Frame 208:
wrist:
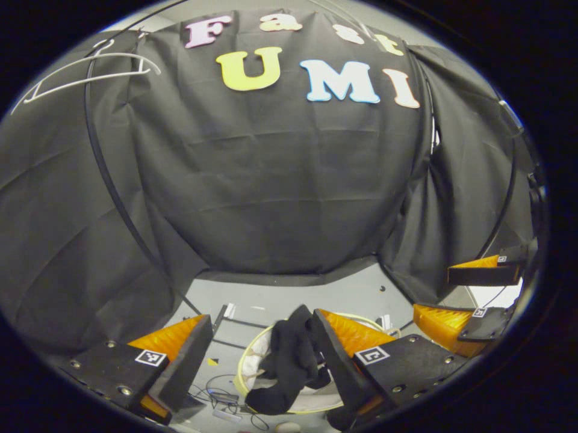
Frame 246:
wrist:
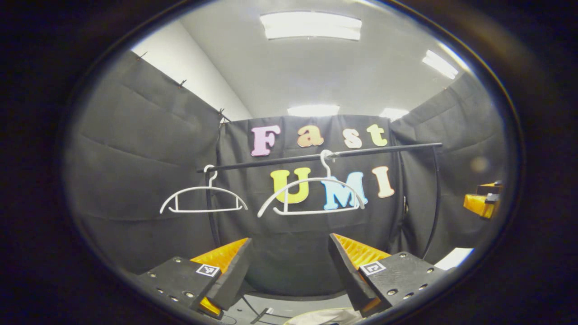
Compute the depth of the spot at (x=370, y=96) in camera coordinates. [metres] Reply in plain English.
It's about 2.266 meters away.
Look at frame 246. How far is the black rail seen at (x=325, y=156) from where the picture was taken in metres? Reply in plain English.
0.418 meters from the camera.
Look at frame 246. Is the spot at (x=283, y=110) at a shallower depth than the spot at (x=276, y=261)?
no
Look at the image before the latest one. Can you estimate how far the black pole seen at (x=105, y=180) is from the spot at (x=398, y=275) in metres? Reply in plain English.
I get 1.323 meters.
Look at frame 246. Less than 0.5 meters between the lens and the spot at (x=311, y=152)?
no
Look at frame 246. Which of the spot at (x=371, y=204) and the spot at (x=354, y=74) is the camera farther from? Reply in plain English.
The spot at (x=354, y=74) lies farther out.
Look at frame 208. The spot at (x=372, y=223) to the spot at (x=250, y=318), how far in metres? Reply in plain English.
That's roughly 0.790 meters.
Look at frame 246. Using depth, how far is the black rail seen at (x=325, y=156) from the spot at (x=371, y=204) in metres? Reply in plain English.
Roughly 0.876 meters in a straight line.
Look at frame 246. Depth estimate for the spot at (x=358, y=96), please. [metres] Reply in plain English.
The camera is 2.371 meters from the spot at (x=358, y=96).
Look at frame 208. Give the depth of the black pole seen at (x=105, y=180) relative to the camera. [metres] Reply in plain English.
I'd estimate 0.234 meters.
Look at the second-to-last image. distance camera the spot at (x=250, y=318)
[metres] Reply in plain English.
It's about 0.748 meters away.
